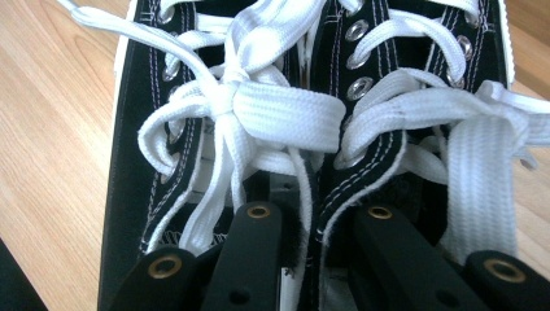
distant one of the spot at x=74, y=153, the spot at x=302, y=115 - the spot at x=74, y=153
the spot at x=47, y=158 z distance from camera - 0.19m
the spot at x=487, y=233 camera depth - 0.07m
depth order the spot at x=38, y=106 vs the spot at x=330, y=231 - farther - the spot at x=38, y=106
